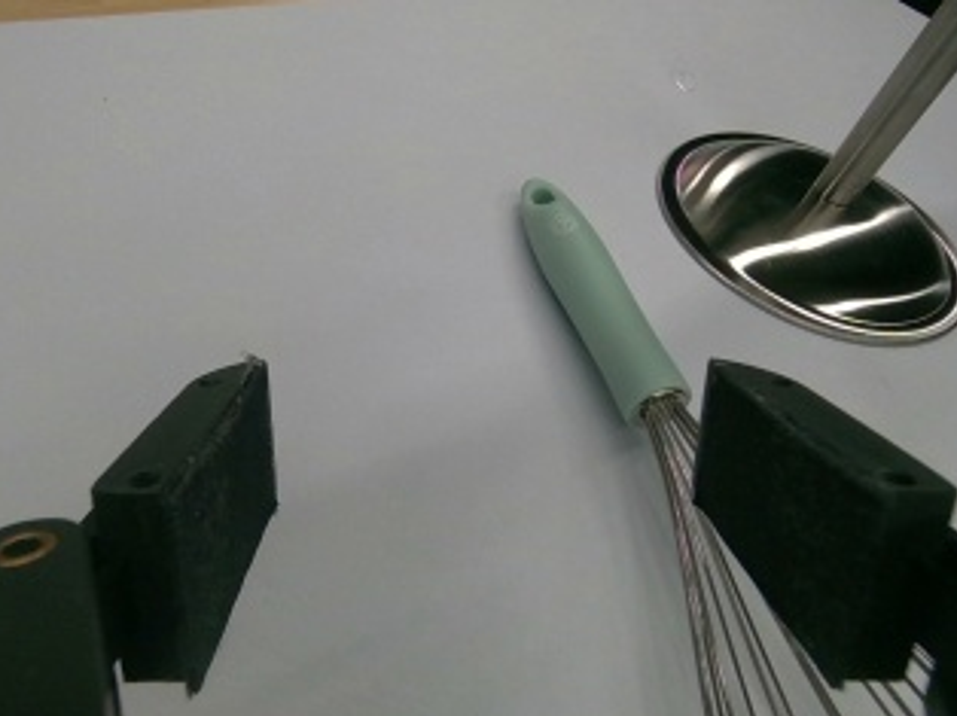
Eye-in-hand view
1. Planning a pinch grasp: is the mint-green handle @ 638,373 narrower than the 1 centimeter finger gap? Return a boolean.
False
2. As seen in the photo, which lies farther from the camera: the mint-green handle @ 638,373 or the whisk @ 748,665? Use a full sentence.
As for the mint-green handle @ 638,373 and the whisk @ 748,665, the farther away is the mint-green handle.
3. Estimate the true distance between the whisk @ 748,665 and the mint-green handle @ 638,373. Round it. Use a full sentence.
The real-world distance between the whisk @ 748,665 and the mint-green handle @ 638,373 is approximately 9 centimeters.
